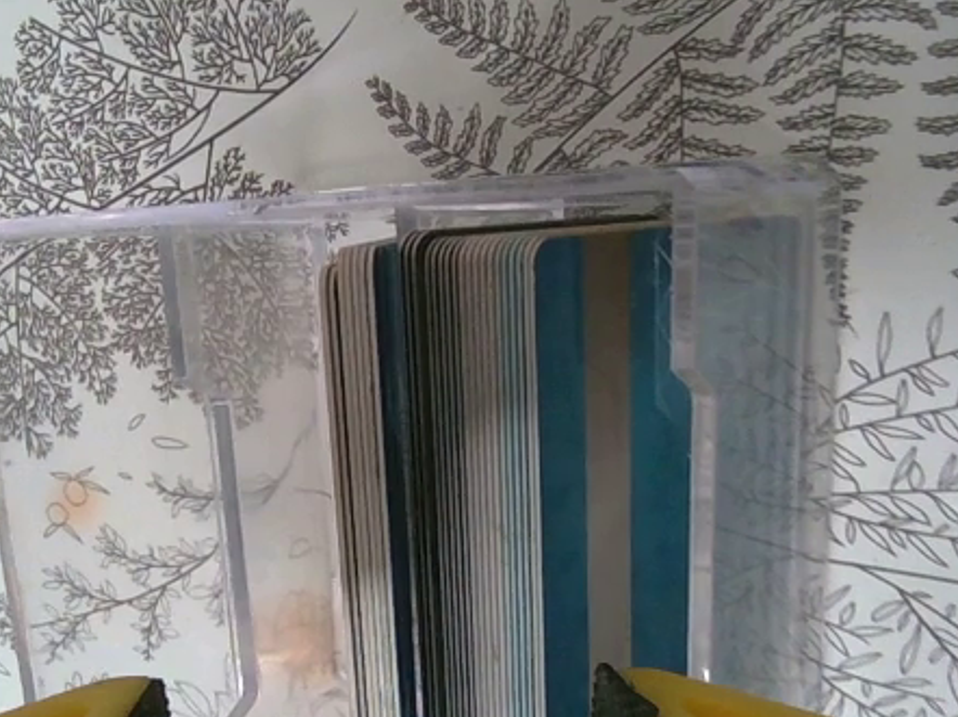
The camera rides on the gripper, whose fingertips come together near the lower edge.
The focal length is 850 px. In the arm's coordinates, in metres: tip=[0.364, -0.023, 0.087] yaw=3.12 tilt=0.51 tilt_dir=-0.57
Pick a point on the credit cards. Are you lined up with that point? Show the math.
Credit cards: pixel (506, 564)
Spot straight below the gripper: (471, 606)
Offset right in the image ≈ 0.006 m
Offset up in the image ≈ 0.007 m
Image right, in the arm's axes = (cos(yaw), sin(yaw)) = (cos(3.12), sin(3.12)) = (-1.000, 0.022)
Image up, in the arm's axes = (-sin(yaw), cos(yaw)) = (-0.022, -1.000)
Move = offset right · image right + offset up · image up = 0.006 · (-1.000, 0.022) + 0.007 · (-0.022, -1.000) = (-0.006, -0.007) m
Goal = tip + move = (0.364, -0.023) + (-0.006, -0.007) = (0.358, -0.030) m
Distance to move = √((-0.006)² + (-0.007)²) = 0.009 m
Lined up (within 0.02 m)? 0.009 < 0.02, so yes
